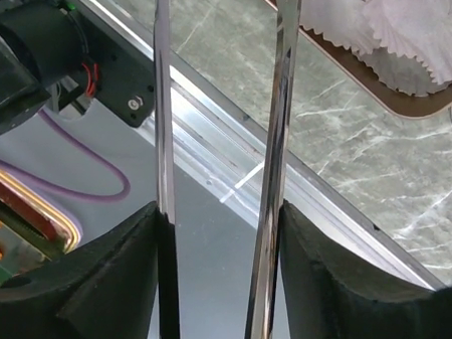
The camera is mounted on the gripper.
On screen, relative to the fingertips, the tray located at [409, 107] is higher.
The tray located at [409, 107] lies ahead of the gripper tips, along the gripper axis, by 9cm.
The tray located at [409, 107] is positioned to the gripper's right.
